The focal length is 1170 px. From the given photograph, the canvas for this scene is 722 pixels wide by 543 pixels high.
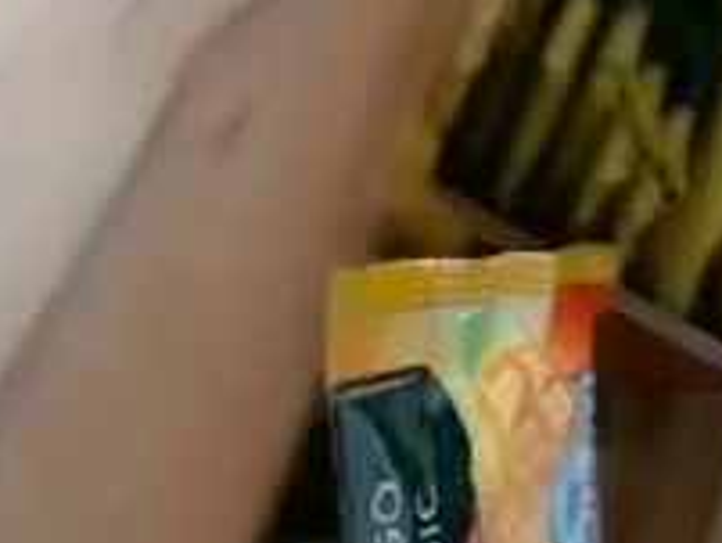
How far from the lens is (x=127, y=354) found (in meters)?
0.184

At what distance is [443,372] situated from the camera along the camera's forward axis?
0.131 metres

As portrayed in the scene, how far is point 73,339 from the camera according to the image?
18.1cm

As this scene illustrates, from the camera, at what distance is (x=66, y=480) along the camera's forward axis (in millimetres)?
177

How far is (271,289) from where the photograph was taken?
0.649 feet

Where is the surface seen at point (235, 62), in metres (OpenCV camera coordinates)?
(-0.022, -0.035, 0.200)

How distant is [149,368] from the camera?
0.186 m

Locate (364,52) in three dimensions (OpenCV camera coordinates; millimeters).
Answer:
(0, -38, 213)

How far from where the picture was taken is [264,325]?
196 millimetres

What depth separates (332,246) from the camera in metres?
0.205

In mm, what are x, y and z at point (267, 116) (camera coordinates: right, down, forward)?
(-16, -26, 202)

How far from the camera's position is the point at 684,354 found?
6.78 inches
